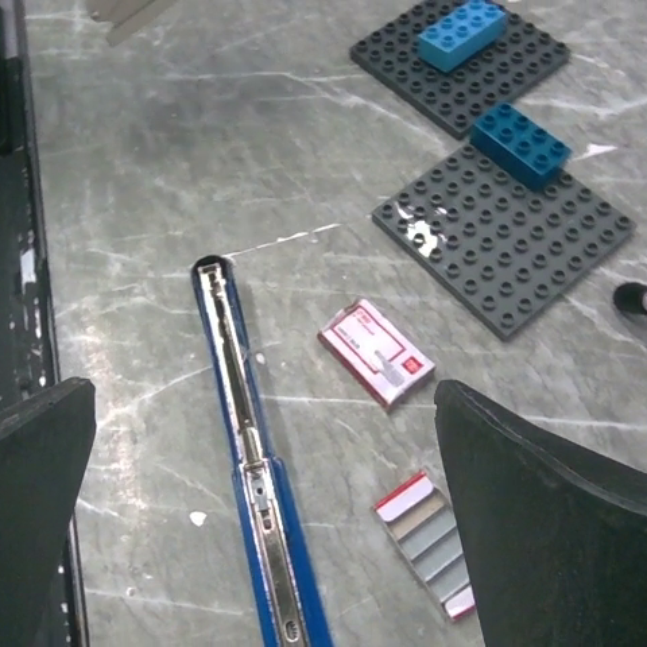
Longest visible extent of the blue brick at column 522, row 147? Maybe 6.7 centimeters.
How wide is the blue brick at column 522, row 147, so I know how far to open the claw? I'd say 3.7 centimeters.
